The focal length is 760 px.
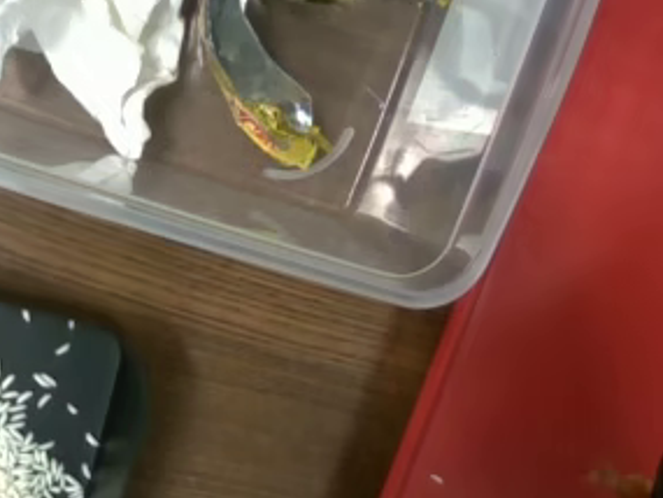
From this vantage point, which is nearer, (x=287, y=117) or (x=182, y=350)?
(x=287, y=117)

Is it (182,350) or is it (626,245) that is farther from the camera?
(626,245)

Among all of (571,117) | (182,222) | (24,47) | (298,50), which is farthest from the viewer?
(571,117)

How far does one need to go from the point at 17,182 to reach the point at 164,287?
4.58 inches

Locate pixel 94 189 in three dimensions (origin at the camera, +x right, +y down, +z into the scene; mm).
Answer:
(-58, -15, 183)

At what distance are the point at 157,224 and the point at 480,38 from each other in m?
0.124

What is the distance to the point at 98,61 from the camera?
0.797 ft

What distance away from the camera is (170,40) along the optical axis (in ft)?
0.835

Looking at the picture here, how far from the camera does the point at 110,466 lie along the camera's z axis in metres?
0.282

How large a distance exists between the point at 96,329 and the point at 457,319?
14.1 cm

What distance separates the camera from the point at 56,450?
0.273 m

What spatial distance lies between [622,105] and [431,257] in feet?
0.511

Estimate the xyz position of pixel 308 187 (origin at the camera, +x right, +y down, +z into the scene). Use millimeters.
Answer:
(-9, -24, 288)

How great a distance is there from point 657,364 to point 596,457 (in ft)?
0.161

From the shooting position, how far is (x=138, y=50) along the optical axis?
0.799 ft

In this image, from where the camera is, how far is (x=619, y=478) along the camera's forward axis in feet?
1.128

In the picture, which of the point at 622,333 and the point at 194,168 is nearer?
the point at 194,168

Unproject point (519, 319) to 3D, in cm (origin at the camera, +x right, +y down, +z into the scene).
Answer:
(7.9, 2.9, 31.9)

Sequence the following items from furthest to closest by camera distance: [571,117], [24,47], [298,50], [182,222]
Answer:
[571,117] > [298,50] > [24,47] > [182,222]

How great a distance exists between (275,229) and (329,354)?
0.056 metres

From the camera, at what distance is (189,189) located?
0.907 ft

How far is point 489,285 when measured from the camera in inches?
12.31

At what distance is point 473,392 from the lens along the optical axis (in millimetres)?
319
